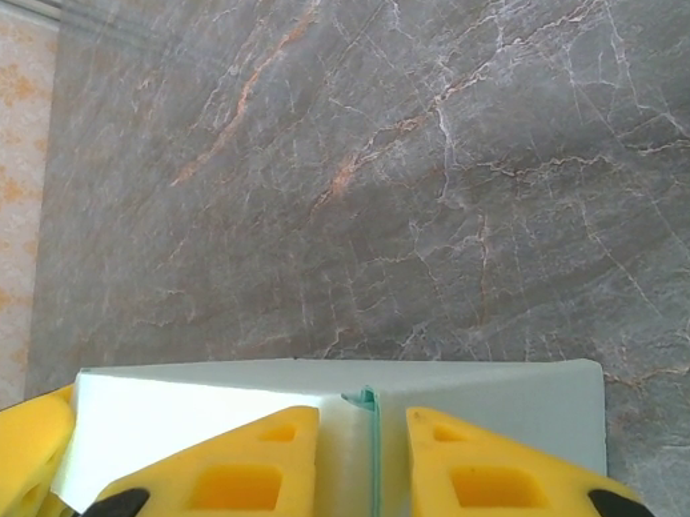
Which of these two is further from the camera: the spot at (517, 184), the spot at (529, 460)? Format: JSON
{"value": "spot at (517, 184)"}
Give me the direct distance from the spot at (529, 460) to the spot at (588, 192). In inches, please. Format: JSON
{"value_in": 4.1}
Quick one: depth of the spot at (119, 400) in inches? Format: JSON
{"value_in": 6.5}
